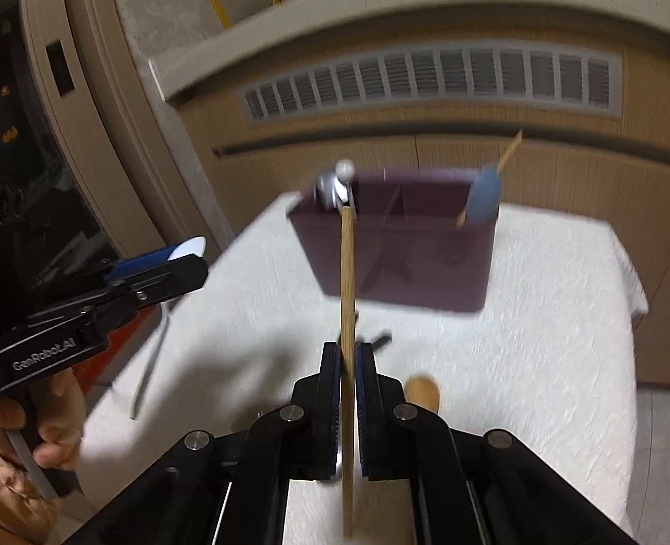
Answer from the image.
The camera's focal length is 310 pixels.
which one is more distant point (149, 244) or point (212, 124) point (149, 244)
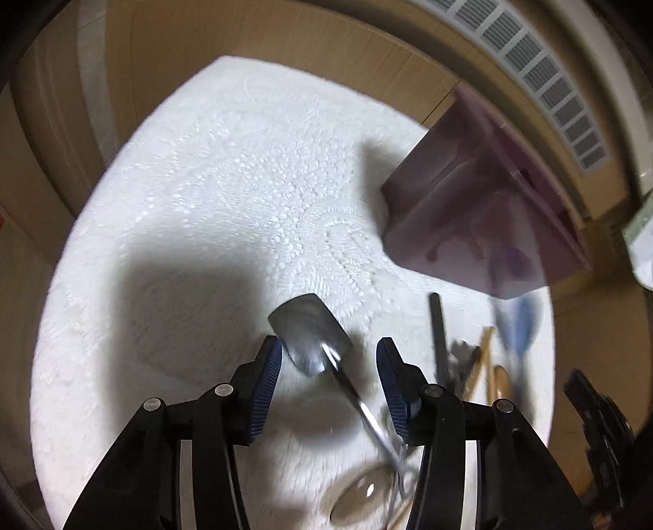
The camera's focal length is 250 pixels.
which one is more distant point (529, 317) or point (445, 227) point (529, 317)
